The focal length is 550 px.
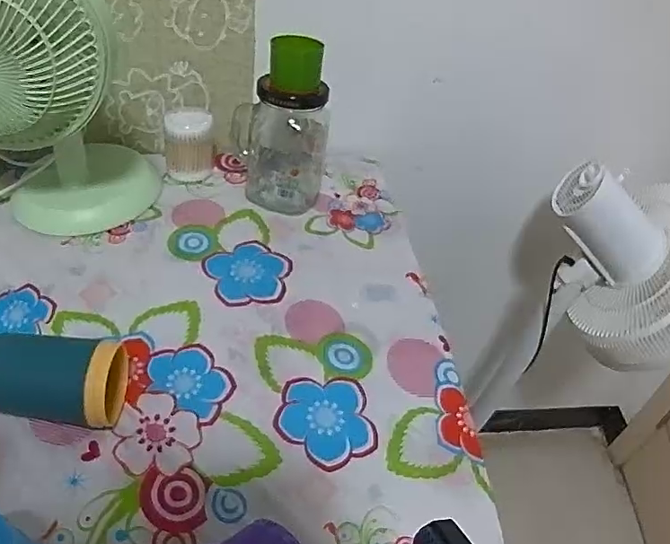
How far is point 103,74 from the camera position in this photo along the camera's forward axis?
40.4 cm

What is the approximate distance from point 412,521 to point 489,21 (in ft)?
1.932

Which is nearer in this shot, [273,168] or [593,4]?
[273,168]

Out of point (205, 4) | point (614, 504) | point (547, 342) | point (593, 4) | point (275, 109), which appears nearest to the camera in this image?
point (275, 109)

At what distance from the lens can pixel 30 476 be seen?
0.330m

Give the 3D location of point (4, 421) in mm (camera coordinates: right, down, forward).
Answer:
(-251, 111, 357)

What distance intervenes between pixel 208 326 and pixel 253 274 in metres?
0.080

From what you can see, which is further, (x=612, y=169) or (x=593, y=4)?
(x=612, y=169)

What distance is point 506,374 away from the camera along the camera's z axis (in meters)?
0.911

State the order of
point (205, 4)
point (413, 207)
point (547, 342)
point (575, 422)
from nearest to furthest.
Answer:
point (205, 4) → point (413, 207) → point (547, 342) → point (575, 422)

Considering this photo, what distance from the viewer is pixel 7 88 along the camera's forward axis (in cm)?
37.5

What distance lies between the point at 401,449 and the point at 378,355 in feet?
0.304

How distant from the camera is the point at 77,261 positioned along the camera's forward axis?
50.4 centimetres

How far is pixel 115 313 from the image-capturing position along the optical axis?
1.514 ft

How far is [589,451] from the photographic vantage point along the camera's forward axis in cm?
137.6

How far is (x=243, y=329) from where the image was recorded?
47.4cm

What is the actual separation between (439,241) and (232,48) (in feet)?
1.423

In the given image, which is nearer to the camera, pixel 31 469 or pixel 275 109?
pixel 31 469

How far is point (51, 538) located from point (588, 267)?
28.16 inches

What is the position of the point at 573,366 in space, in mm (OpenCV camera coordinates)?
(581, 196, 1228)

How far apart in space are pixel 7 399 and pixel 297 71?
0.393m

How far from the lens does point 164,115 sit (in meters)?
0.654

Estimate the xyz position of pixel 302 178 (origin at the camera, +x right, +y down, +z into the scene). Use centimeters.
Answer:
(-3.2, -9.9, 58.1)
